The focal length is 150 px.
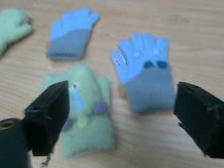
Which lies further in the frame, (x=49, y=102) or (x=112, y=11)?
(x=112, y=11)

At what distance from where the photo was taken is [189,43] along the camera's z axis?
0.239 meters

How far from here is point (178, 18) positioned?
0.272 meters

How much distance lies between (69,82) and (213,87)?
0.599ft

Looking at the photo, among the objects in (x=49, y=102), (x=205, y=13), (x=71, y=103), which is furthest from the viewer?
(x=205, y=13)

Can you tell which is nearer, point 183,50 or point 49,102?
point 49,102

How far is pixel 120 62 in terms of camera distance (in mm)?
218

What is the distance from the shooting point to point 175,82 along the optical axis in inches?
8.01

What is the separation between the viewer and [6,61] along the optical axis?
0.813 ft

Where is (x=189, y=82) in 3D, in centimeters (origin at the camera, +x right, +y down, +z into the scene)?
(10.1, -0.2, 20.2)

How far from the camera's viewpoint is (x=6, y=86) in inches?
8.67

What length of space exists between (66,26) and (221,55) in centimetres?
25.2

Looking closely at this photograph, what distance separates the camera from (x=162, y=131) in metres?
0.172

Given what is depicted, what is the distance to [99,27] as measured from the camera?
0.900ft

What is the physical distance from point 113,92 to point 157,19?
0.165m

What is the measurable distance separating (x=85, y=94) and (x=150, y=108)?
2.97 inches

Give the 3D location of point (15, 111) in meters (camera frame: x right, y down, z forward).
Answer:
(-0.129, 0.037, 0.198)

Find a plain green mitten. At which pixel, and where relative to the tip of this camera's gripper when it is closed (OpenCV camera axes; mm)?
[2,33], offset (-197, -96, 146)

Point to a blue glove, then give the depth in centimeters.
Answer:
[72,33], 25.3 centimeters
